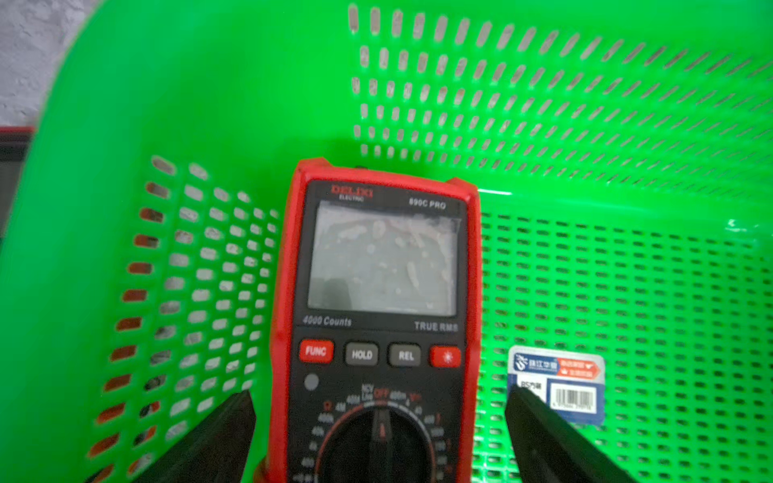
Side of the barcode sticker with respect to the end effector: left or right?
Right
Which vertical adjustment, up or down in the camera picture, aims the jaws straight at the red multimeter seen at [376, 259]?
Up
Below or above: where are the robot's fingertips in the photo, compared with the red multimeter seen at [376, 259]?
Below
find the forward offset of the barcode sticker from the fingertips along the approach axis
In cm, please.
3.6cm
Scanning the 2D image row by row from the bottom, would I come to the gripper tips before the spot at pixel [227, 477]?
No
